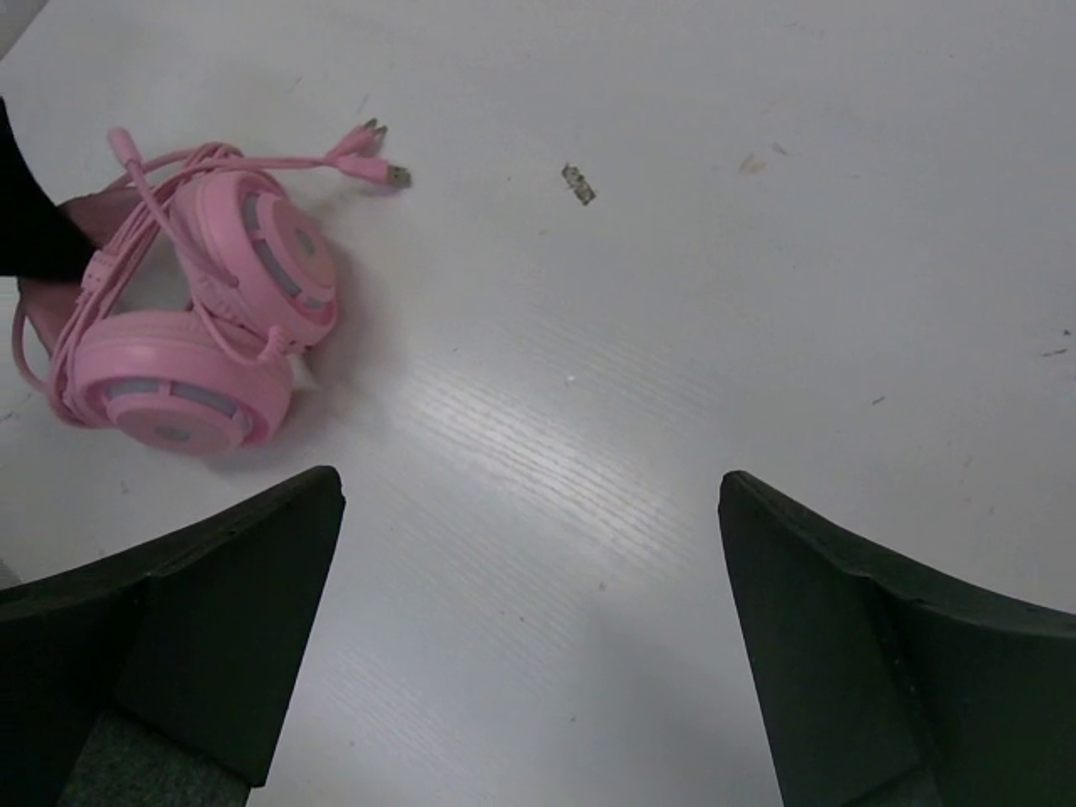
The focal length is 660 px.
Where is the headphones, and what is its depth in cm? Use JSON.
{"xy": [195, 379], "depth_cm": 31.5}
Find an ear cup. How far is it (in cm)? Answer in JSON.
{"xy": [155, 374], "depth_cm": 31.0}
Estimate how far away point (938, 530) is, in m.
0.29
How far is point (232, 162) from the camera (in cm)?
37.8
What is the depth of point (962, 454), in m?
0.30
